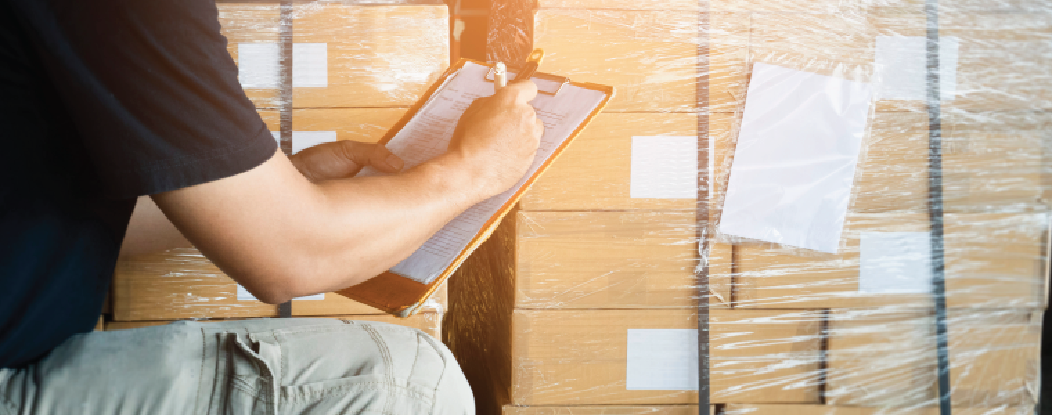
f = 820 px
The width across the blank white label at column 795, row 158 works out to 16.4 cm.
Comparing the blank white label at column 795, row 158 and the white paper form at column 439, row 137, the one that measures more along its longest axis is the white paper form.
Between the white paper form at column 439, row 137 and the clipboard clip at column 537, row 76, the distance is 13.9 cm.
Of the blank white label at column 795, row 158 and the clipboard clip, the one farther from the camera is the blank white label.
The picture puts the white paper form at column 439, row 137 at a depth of 97.1 cm.
